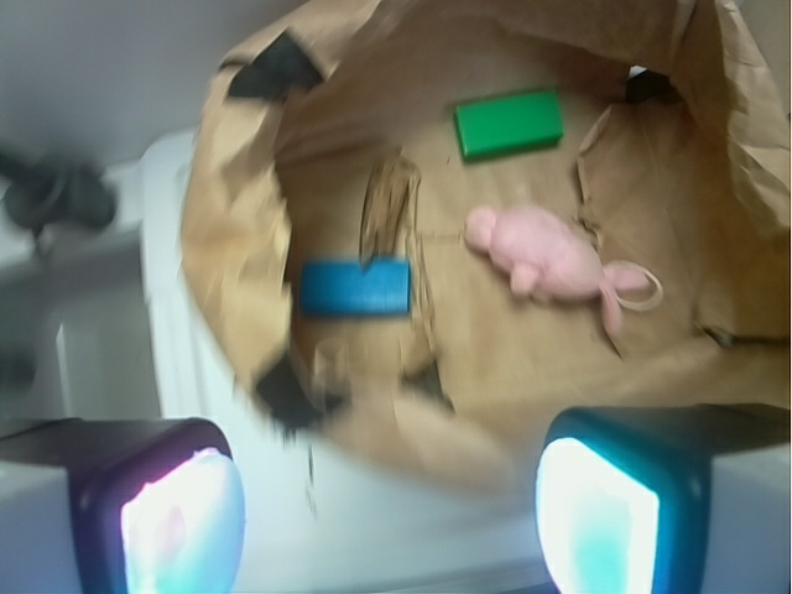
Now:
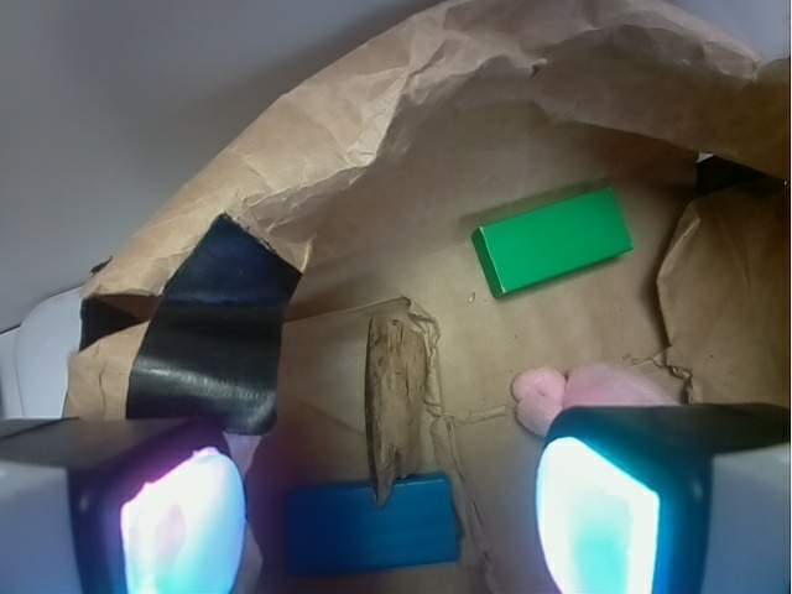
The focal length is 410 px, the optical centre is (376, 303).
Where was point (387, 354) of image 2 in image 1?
[381, 176]
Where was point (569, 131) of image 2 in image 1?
[526, 46]
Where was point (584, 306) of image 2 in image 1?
[527, 174]
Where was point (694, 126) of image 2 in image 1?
[598, 38]
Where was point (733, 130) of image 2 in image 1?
[621, 39]
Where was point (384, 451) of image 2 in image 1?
[368, 231]
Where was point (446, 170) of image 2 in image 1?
[436, 63]
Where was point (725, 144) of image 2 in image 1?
[620, 48]
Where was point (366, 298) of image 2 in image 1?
[375, 151]
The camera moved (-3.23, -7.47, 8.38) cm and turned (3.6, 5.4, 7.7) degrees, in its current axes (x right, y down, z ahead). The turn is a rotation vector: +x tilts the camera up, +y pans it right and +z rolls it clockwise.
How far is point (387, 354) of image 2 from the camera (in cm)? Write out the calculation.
Match in image 1: (381, 176)
Lens distortion: small
With the camera's turn undone = (381, 176) rotated by (-3.6, -5.4, -7.7) degrees = (327, 206)
Disparity in y = 206 - 354 = -148 px
Pixels from centre = 206 - 303 = -97 px
Depth = (focal length * move down - pixels from centre * move ahead) / disparity = (410 * (-7.47) - (-97) * 8.38) / (-148) = (-3062.7 - (-812.86)) / (-148) = -2249.84 / (-148) = 15.2 cm
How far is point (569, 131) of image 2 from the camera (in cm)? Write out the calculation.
Match in image 1: (526, 46)
Lens distortion: too large to triangulate
Estimated depth ≈ 15.9 cm
